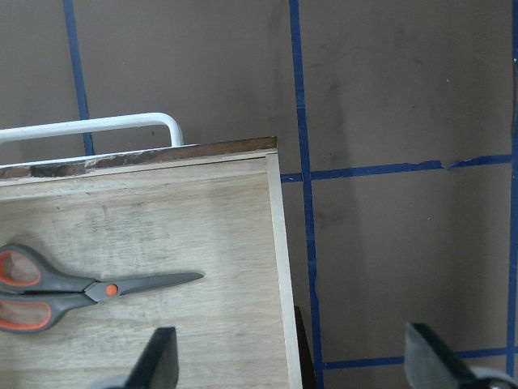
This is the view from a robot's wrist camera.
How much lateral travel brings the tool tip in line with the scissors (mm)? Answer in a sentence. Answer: That's 207 millimeters to the left.
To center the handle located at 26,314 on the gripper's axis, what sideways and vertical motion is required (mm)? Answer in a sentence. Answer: It's 225 millimeters to the left and 65 millimeters down.
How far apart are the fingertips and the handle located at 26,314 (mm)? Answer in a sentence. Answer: The gap is 291 millimeters.
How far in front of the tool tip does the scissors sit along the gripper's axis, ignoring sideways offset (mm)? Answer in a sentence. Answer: The scissors are 171 millimeters ahead.
